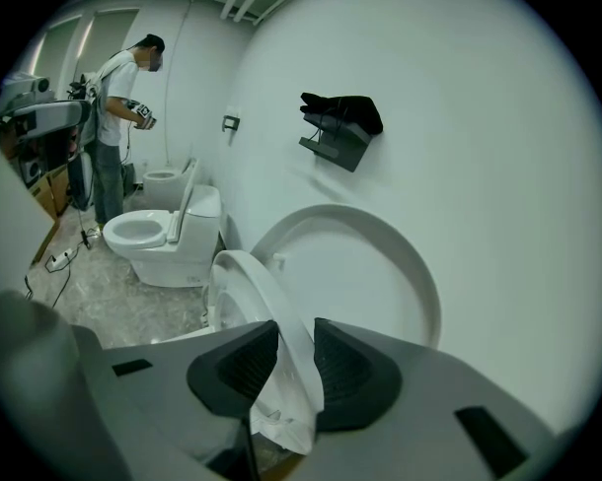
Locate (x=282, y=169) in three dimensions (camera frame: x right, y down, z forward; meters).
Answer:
(-0.074, -0.296, 0.579)

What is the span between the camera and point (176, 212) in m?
0.801

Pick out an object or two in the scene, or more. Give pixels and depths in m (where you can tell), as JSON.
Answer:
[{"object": "person", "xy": [113, 117]}, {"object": "black bracket", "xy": [341, 124], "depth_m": 0.269}, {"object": "lid", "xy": [376, 276], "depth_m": 0.186}]

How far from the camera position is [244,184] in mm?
878

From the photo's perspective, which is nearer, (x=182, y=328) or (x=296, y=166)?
(x=296, y=166)

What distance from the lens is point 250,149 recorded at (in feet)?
2.665

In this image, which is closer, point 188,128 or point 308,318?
point 308,318

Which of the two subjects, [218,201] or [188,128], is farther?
[188,128]

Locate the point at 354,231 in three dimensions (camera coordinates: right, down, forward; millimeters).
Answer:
(76, -13, 204)

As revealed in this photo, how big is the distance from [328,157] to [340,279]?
0.356 metres

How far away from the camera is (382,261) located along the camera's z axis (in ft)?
0.596

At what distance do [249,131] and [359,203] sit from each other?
0.927 metres

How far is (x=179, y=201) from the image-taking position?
4.115 feet

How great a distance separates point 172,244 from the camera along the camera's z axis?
65.2cm

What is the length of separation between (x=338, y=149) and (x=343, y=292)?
0.369 m

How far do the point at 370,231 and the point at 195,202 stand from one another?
30.64 inches

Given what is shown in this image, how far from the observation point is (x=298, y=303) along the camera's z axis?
10.70 inches

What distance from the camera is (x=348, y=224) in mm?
207
